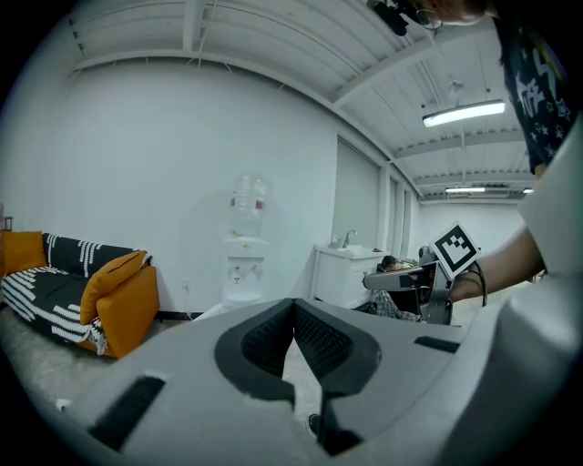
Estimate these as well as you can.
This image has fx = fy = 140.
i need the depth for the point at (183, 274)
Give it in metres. 0.958 m
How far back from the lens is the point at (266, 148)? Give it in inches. 49.1 in
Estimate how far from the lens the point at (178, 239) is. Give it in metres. 0.933 m
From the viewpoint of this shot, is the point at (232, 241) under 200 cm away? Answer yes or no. yes
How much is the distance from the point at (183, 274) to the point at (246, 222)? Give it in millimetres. 741 mm
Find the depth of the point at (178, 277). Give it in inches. 37.0 in
